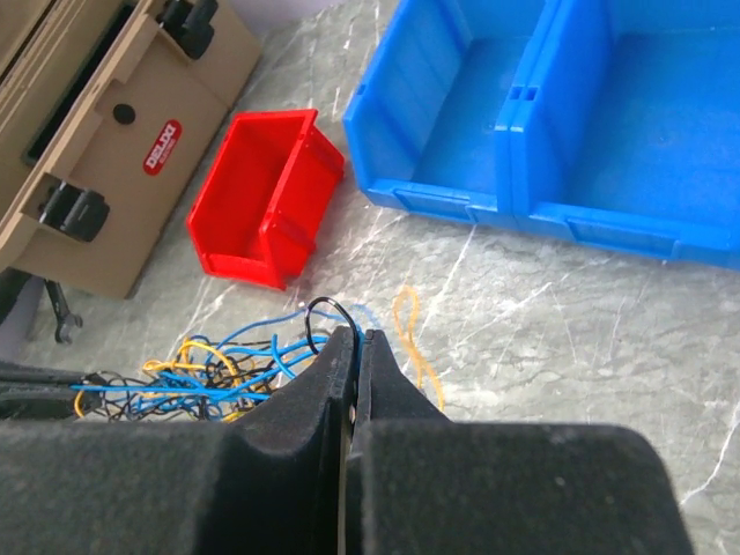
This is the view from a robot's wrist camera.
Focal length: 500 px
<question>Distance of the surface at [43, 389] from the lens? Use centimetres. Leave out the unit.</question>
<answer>28.1</answer>
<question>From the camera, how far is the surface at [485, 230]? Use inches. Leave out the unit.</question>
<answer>17.6</answer>
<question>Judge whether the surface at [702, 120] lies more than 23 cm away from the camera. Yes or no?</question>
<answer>yes</answer>
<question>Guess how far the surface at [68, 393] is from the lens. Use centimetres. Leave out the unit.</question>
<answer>28.4</answer>
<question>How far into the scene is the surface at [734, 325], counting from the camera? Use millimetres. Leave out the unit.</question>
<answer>330</answer>
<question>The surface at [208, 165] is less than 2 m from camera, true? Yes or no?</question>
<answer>yes</answer>
